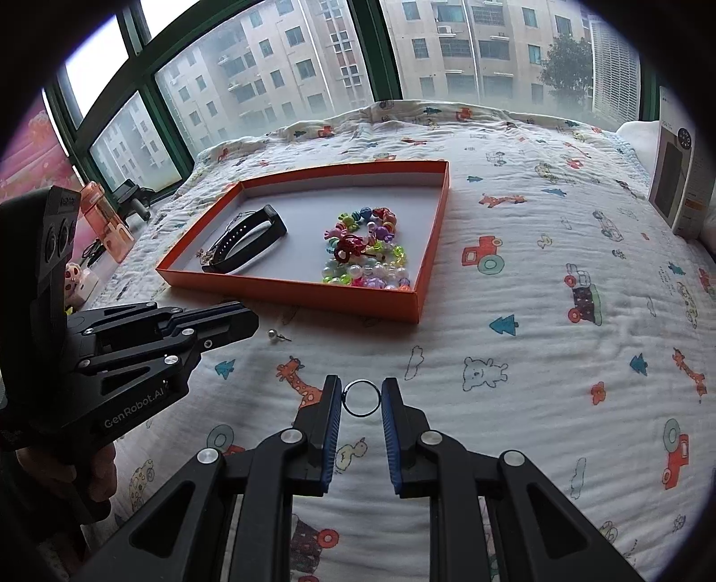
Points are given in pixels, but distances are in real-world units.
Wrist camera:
The distance from pixel column 228, row 420 to pixel column 466, row 460 is 0.151 m.
In this image, the depth of pixel column 466, row 460 is roughly 0.064 m.
A straight line from pixel column 337, row 492 to pixel column 553, row 468 would be 0.111 m long.
The estimated depth of pixel column 337, row 492 from the camera is 0.117 m.
Depth-wise, pixel column 410, row 94 exceeds pixel column 228, row 420 by 0.262 m.
As the crow flies, pixel column 309, row 464 to pixel column 410, row 94 is 0.600 m.
